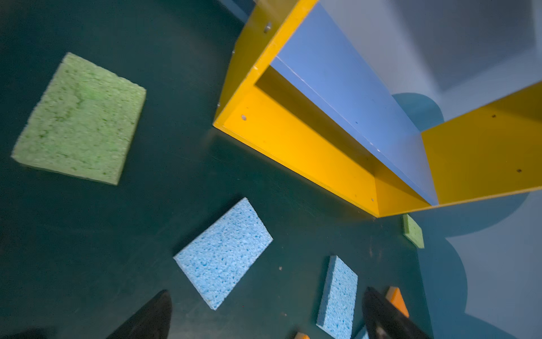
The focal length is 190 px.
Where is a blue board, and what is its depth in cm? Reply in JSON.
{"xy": [319, 61], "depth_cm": 24.6}
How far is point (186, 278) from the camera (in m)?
0.220
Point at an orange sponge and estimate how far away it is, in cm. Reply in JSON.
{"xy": [394, 295], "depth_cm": 45.7}
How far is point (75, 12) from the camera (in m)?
0.222
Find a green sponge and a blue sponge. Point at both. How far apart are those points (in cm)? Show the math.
Green sponge: at (76, 137), depth ≈ 17.9 cm
Blue sponge: at (217, 258), depth ≈ 23.4 cm
Gap in the image plane ≈ 17.3 cm
Depth gap = 23.4 − 17.9 = 5.5 cm
Straight-line distance = √(gap in the image plane² + depth gap²) = √(17.3² + 5.5²) = 18.2 cm
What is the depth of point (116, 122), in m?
0.203
